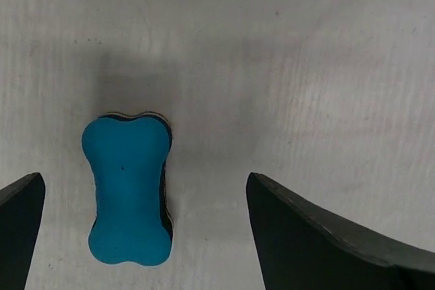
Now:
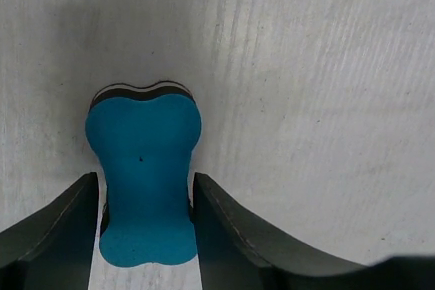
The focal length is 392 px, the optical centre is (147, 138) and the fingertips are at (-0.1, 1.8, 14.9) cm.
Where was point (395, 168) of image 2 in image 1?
[367, 188]
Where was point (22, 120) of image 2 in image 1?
[51, 137]
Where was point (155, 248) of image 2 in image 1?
[134, 247]
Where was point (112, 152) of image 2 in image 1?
[101, 162]
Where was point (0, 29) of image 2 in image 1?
[39, 67]
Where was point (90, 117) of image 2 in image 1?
[85, 132]
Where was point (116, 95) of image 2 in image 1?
[107, 117]
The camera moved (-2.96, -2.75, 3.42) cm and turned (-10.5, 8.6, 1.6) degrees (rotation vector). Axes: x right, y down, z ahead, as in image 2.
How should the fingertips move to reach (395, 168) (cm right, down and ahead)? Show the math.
In image 1: (367, 188)
Lens distortion: small
Corrected for the turn = (367, 188) rotated by (10.5, -8.6, -1.6) degrees = (294, 110)
Shift in x = 294 - 395 = -101 px
Pixels from centre = 294 - 147 = 147 px
Depth = (focal length * move right - pixels from centre * move ahead) / shift = (392 * (-2.96) - 147 * 3.42) / (-101) = (-1160.32 - 502.74) / (-101) = -1663.06 / (-101) = 16.5 cm
Right of the camera = (x - centre x) * depth / focal length = (395 - 147) * 16.5 / 392 = 10.4 cm
Down from the camera = (y - centre y) * depth / focal length = (168 - 138) * 16.5 / 392 = 1.3 cm
Offset = (right, down, depth) - fingertips = (10.4, 1.3, 16.5) - (-0.1, 1.8, 14.9) = (10.5, -0.5, 1.6) cm
Between the fingers? no
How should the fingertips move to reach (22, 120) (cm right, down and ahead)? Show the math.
In image 1: (51, 137)
Lens distortion: small
Corrected for the turn = (51, 137) rotated by (10.5, -8.6, -1.6) degrees = (-18, 66)
Shift in y = 66 - 120 = -54 px
Pixels from centre = 66 - 138 = -72 px
Depth = (focal length * move down - pixels from centre * move ahead) / shift = (392 * (-2.75) - (-72) * 3.42) / (-54) = (-1078 - (-246.24)) / (-54) = -831.76 / (-54) = 15.4 cm
Right of the camera = (x - centre x) * depth / focal length = (22 - 147) * 15.4 / 392 = -4.9 cm
Down from the camera = (y - centre y) * depth / focal length = (120 - 138) * 15.4 / 392 = -0.7 cm
Offset = (right, down, depth) - fingertips = (-4.9, -0.7, 15.4) - (-0.1, 1.8, 14.9) = (-4.8, -2.5, 0.5) cm
Between the fingers? no
